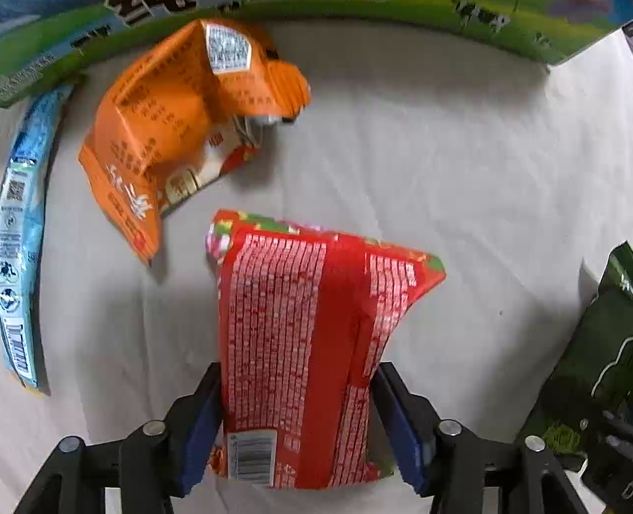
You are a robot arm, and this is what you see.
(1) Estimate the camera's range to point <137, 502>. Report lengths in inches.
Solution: 1.4 in.
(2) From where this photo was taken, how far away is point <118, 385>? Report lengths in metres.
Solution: 0.123 m.
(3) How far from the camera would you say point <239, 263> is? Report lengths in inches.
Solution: 3.4 in.
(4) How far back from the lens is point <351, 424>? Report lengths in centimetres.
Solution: 9.0 cm.
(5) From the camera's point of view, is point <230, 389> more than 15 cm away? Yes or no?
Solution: No.
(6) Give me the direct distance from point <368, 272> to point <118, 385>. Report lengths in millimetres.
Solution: 136 mm.
